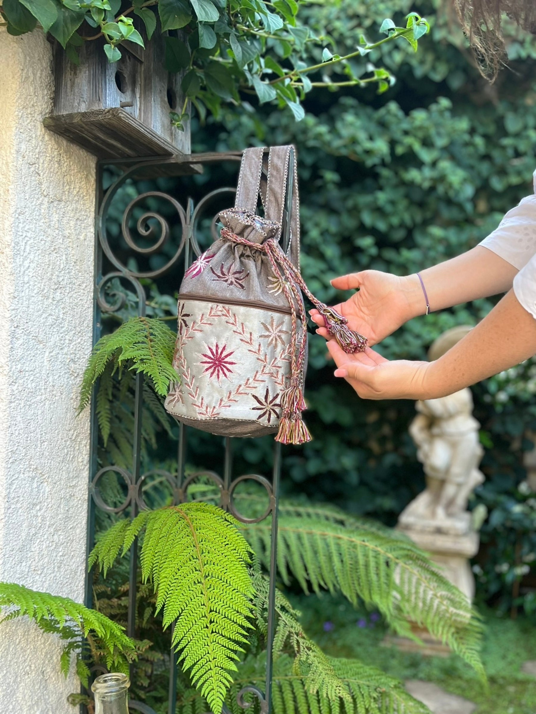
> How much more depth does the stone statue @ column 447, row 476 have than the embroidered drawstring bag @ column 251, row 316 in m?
1.65 meters
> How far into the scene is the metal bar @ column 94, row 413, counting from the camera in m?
1.70 meters
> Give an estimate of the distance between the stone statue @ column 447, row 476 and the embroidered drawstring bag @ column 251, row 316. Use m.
1.80 meters
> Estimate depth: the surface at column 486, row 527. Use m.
3.44 meters
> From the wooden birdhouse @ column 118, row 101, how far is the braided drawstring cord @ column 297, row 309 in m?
0.44 meters
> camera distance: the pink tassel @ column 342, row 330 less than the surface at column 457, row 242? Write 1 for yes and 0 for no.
1
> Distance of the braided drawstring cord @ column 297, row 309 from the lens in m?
1.51 meters
